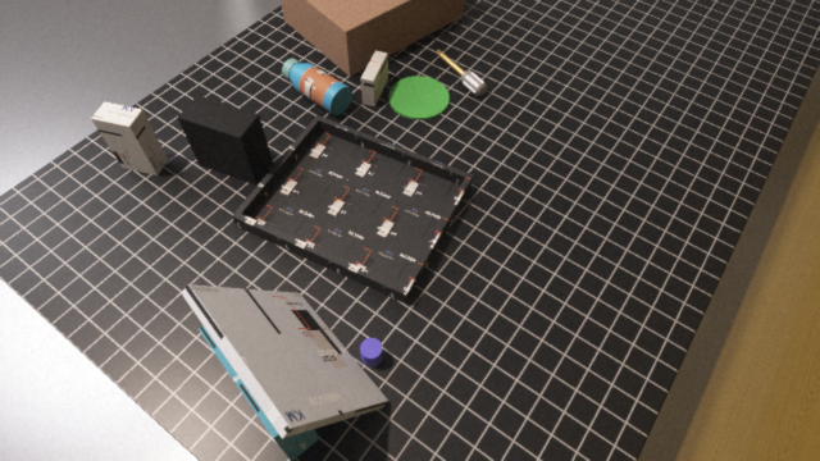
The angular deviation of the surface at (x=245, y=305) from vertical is 35 degrees.
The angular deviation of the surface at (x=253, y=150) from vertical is 0 degrees.
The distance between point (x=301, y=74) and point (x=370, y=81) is 9.9 centimeters.
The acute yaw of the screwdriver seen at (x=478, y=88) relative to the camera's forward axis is 38 degrees.
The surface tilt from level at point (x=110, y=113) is 0 degrees.
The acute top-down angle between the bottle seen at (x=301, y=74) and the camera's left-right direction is 40 degrees.
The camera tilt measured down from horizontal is 56 degrees.
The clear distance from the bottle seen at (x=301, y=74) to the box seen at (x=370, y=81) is 1.3 centimeters.
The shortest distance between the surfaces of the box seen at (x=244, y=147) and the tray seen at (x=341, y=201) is 1.5 centimeters.
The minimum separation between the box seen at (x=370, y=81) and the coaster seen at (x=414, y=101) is 1.2 centimeters.
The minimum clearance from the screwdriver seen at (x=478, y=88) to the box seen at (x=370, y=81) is 8.7 centimeters.
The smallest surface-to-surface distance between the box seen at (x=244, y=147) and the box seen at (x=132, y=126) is 4.4 centimeters.
